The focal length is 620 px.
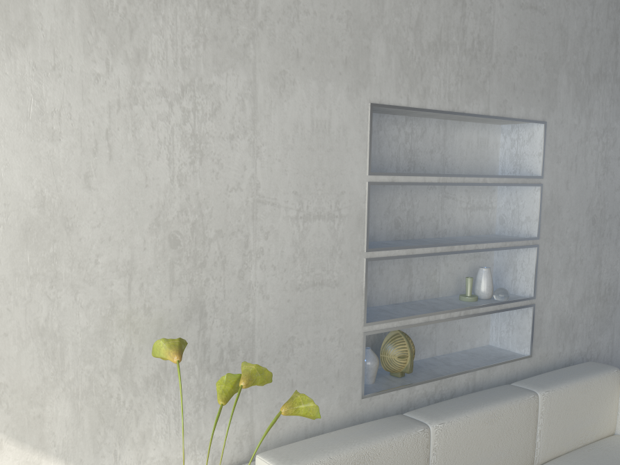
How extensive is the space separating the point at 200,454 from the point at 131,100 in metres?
0.99

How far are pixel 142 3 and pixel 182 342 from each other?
0.84 m

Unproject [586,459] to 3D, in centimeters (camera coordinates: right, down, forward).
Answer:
(105, 87, 233)

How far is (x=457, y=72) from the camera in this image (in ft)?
7.23

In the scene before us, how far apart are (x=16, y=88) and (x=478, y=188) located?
6.11ft

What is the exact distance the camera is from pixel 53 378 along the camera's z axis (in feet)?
4.94

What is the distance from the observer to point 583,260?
2770mm

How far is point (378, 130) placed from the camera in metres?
2.30

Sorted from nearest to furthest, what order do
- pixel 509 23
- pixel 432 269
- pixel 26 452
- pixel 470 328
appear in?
1. pixel 26 452
2. pixel 509 23
3. pixel 432 269
4. pixel 470 328

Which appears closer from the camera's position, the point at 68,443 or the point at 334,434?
the point at 68,443

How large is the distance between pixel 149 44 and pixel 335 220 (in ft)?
2.49

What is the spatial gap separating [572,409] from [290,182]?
1.48 meters

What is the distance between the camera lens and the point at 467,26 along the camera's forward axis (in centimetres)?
221

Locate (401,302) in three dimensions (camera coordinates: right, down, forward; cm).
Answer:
(37, 28, 245)

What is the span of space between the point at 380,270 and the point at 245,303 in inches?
28.9

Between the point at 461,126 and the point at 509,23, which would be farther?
the point at 461,126

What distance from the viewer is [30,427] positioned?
1485 mm

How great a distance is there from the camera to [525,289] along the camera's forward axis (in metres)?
2.62

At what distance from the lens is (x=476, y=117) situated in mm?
2367

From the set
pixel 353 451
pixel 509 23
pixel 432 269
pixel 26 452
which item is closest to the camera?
pixel 26 452

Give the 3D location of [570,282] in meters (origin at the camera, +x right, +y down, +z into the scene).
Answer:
(1.16, 0.22, 2.73)

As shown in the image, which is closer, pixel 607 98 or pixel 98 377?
pixel 98 377

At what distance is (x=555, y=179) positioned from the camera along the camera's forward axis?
2.59 meters
